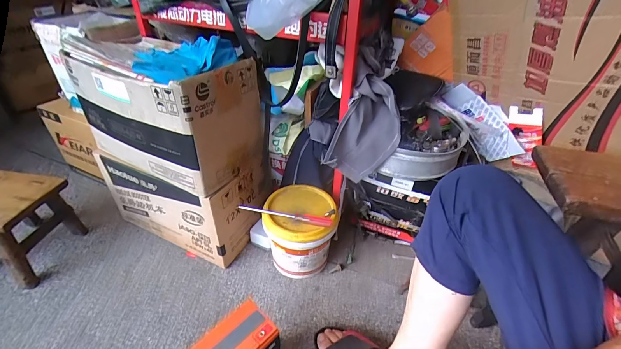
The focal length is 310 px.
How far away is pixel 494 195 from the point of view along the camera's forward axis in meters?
0.39

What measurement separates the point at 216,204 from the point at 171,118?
0.21 metres

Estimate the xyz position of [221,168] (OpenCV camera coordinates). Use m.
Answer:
(-0.194, -0.013, 0.659)

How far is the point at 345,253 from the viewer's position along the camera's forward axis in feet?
2.80

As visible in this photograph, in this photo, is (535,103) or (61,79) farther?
(61,79)

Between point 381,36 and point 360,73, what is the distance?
0.342 ft

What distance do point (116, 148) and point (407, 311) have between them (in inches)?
28.94

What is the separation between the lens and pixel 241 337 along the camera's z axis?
0.49 meters

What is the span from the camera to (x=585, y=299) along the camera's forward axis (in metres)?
0.34

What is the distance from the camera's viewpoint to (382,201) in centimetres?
83.4

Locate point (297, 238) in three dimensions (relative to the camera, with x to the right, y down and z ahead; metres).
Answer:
(-0.029, 0.140, 0.673)

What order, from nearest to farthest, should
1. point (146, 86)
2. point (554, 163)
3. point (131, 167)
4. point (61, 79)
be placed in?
point (554, 163)
point (146, 86)
point (131, 167)
point (61, 79)

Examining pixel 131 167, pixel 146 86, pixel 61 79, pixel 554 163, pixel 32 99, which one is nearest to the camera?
pixel 554 163

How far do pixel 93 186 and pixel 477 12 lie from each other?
1246 mm

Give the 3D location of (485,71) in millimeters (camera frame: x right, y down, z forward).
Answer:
(375, -222, 667)

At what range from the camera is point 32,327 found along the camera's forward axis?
0.67 meters

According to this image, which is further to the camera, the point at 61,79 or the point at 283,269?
the point at 61,79

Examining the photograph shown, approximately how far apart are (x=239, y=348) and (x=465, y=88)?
2.356ft

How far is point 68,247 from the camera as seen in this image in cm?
85.4

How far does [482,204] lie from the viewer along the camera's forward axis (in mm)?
393

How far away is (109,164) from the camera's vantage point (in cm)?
80.2

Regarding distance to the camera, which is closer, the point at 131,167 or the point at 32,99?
the point at 131,167

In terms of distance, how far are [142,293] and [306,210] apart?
44.5cm
